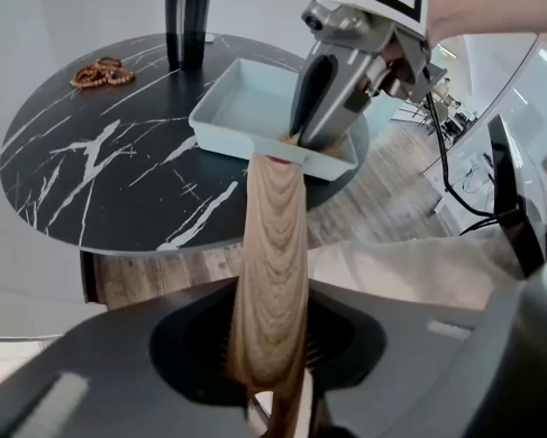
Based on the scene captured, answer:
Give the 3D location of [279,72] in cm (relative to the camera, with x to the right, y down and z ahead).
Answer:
(1.3, -23.2, 21.0)

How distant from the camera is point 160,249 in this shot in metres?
0.11

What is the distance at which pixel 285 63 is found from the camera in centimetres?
34.5

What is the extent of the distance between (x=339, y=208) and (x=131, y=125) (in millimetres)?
1106

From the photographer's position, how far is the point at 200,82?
0.21 m

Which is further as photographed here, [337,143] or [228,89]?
[228,89]

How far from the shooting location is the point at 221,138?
13.5 centimetres

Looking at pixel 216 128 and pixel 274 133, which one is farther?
pixel 274 133

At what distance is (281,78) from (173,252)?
0.29m

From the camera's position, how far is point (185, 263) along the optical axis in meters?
0.70

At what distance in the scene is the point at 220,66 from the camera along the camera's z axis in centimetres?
25.0

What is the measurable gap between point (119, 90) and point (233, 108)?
0.645 ft

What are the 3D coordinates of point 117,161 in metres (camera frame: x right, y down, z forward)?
(-0.153, -0.052, 0.121)

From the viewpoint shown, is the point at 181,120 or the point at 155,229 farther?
the point at 181,120

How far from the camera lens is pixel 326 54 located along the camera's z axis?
4.46 inches

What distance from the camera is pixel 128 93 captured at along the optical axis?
15.8 cm

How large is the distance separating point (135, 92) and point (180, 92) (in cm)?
7.3
